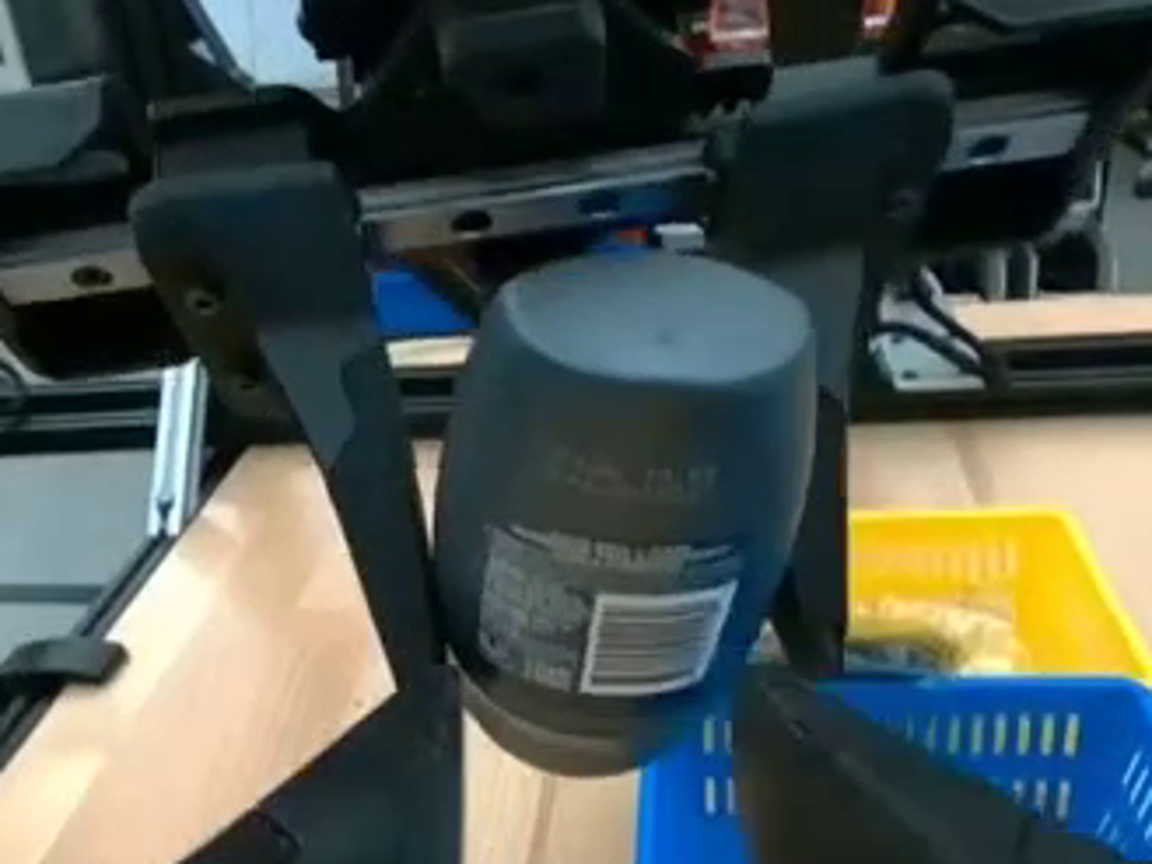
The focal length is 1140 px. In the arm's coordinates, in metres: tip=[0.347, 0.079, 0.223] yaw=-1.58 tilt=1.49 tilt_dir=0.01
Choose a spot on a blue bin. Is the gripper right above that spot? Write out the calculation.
Blue bin: pixel (1059, 736)
Where the gripper would land: (594, 708)
Offset right in the picture ≈ 0.147 m
Offset up in the picture ≈ 0.198 m (as if seen from straight overhead; perspective puts the point's pixel below the landing spot)
Picture right, in the arm's axes = (cos(yaw), sin(yaw)) = (cos(-1.58), sin(-1.58)) = (-0.009, -1.000)
Picture up, in the arm's axes = (-sin(yaw), cos(yaw)) = (1.000, -0.009)
Move = offset right × picture right + offset up × picture up = 0.147 × (-0.009, -1.000) + 0.198 × (1.000, -0.009) = (0.197, -0.149) m
Goal = tip + move = (0.347, 0.079) + (0.197, -0.149) = (0.544, -0.070) m
Distance to move = √(0.197² + (-0.149)²) = 0.247 m
Lined up (within 0.02 m)? 0.247 ≥ 0.02, so no
